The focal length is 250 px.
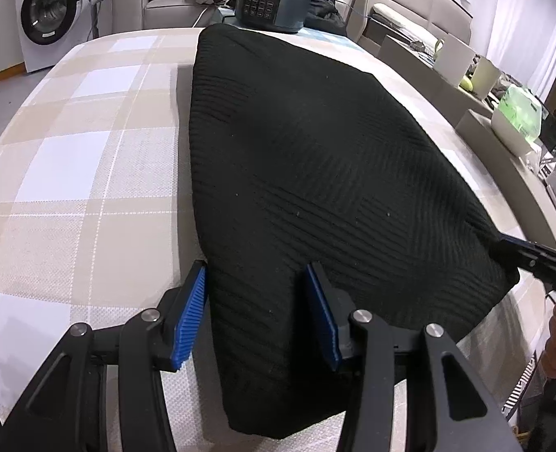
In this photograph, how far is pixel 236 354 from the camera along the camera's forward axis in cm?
9.8

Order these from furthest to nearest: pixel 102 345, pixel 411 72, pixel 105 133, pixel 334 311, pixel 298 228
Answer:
pixel 411 72, pixel 105 133, pixel 298 228, pixel 334 311, pixel 102 345

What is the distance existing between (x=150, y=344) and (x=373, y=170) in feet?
0.619

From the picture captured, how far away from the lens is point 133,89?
23.0 cm

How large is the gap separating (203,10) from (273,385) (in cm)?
157.1

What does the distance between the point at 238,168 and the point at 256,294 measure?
0.083 m

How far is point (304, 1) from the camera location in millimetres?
639

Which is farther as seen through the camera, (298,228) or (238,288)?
(298,228)

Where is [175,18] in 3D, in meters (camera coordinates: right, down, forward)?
(-0.544, -1.133, 0.964)

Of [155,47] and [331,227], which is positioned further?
[155,47]

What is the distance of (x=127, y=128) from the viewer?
0.194 m

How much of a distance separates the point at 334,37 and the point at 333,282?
1.247 metres

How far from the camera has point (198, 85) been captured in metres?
0.197

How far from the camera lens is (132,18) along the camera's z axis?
0.857 m

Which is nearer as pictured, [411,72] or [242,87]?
[242,87]

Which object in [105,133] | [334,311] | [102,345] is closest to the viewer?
[102,345]

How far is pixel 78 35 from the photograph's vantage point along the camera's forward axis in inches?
35.44

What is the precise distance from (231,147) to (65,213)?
0.135m

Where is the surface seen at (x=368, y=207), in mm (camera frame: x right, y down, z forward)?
(62, -12, 166)

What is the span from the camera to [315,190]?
160 millimetres

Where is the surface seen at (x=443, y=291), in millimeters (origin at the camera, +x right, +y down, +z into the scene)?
(111, 45, 140)

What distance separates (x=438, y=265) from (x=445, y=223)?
0.047m

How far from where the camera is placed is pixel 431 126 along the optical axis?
36.8 cm
